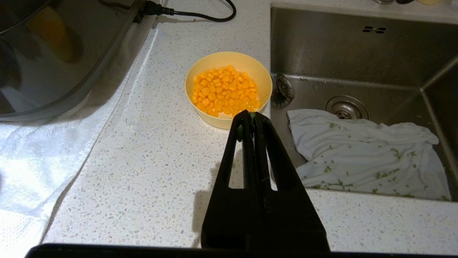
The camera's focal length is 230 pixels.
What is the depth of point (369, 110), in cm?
62.0
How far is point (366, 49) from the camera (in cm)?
56.5
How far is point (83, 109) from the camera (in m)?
0.37
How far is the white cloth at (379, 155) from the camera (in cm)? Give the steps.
True span ≈ 36.6 cm
Edges: (294, 147), (440, 161)
Span in the image = sqrt((440 - 294)^2 + (161 - 147)^2) = 147 px
Distance = focal length * true span / span in the image = 230 * 36.6 / 147 = 57.3 cm
